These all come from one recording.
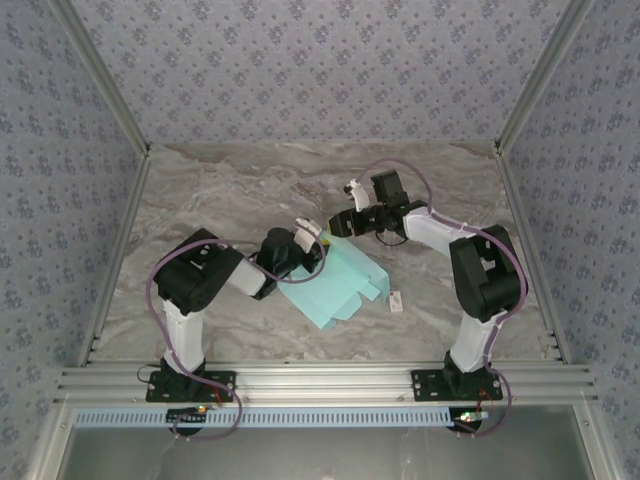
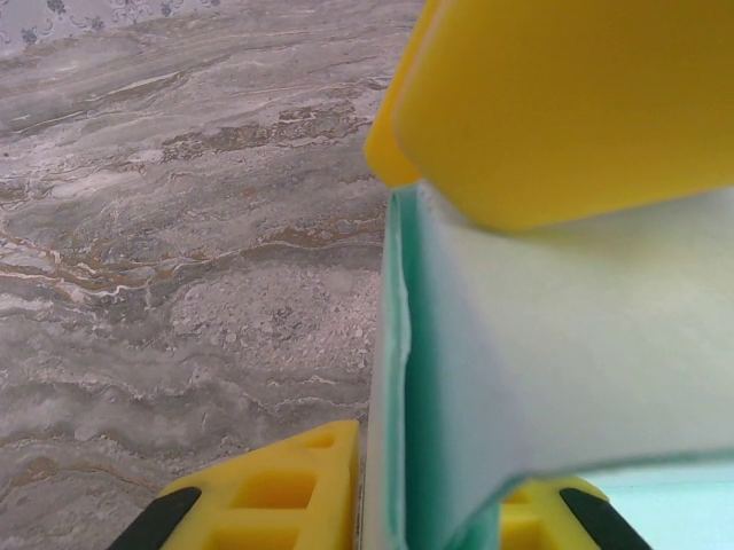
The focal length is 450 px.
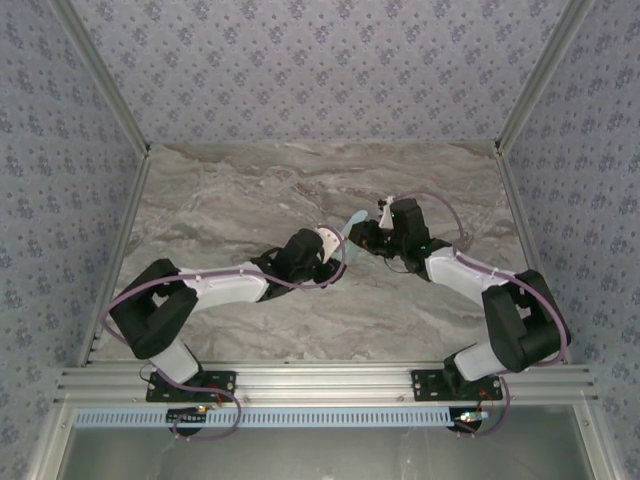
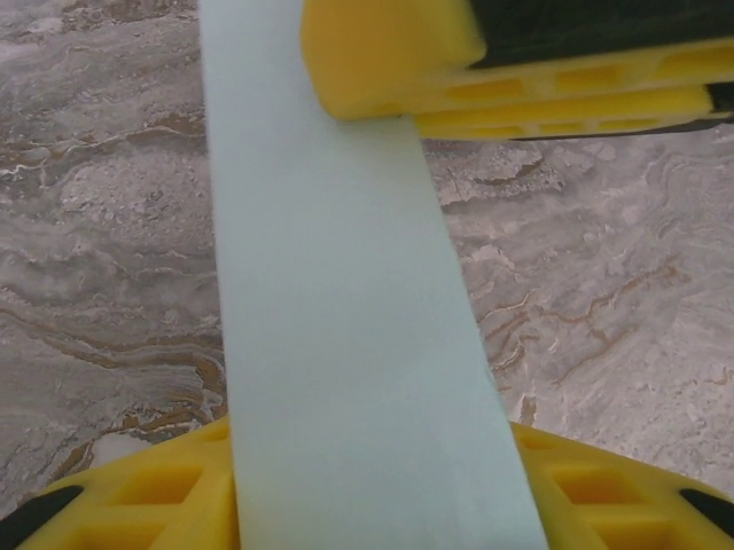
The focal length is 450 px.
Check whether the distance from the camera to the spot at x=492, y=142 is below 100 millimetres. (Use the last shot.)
no
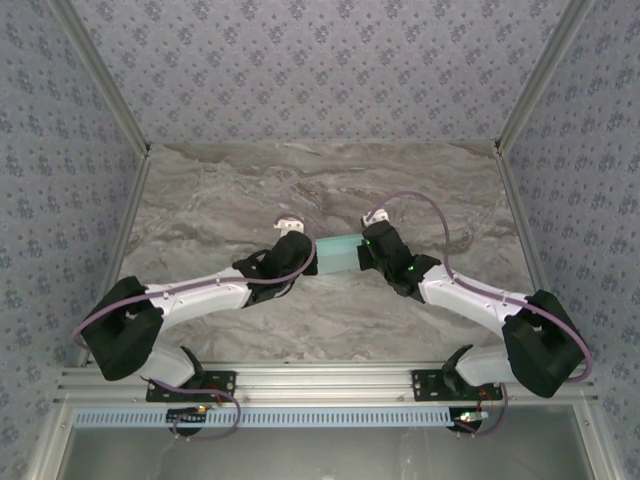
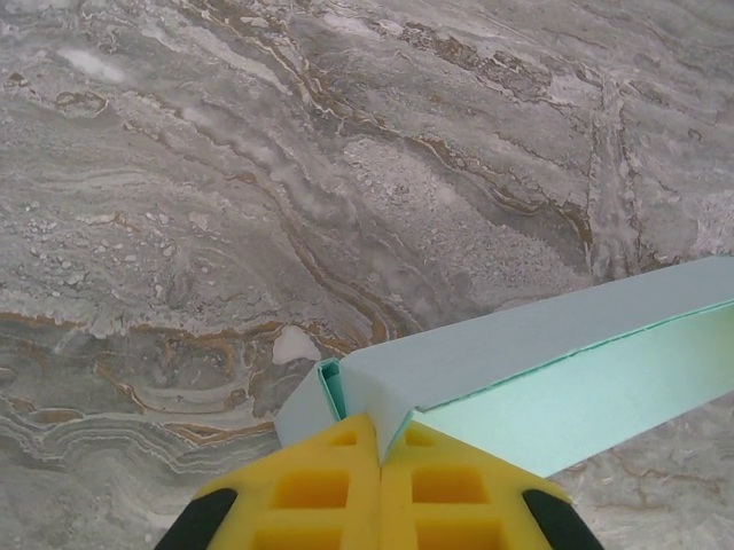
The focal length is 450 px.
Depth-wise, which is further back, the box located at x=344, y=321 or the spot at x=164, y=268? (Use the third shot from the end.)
spot at x=164, y=268
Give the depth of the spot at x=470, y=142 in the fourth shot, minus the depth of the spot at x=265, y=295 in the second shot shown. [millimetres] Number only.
51
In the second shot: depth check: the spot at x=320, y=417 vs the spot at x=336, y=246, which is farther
spot at x=336, y=246
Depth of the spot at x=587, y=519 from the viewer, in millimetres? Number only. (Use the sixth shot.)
215
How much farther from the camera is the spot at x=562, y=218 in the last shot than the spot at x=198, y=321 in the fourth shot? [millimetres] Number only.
107
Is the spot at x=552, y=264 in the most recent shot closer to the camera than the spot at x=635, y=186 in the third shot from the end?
no
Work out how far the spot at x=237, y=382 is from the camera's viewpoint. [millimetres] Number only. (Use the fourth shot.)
70
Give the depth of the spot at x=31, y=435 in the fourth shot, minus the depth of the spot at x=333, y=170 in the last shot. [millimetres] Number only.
-91
